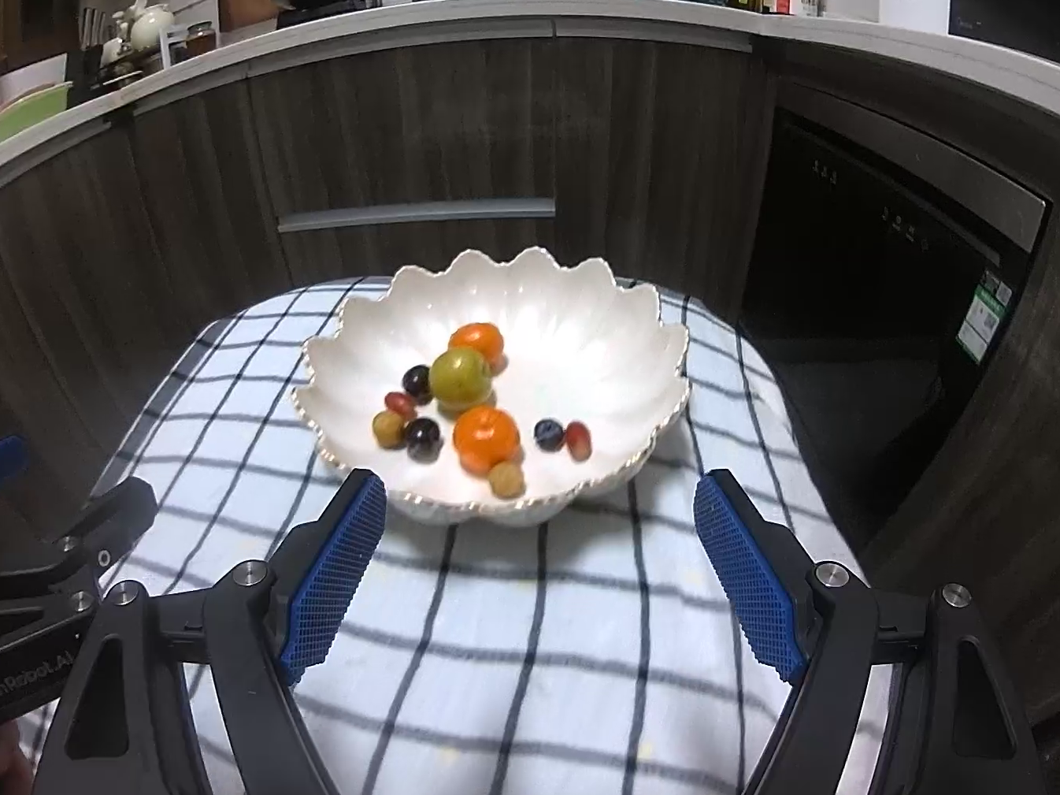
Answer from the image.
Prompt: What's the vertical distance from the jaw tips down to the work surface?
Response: 16.1 cm

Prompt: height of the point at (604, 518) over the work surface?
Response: 0.0 cm

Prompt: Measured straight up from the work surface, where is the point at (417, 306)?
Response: 3.4 cm

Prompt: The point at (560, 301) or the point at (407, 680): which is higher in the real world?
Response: The point at (560, 301)

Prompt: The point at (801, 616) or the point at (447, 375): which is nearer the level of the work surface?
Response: The point at (447, 375)

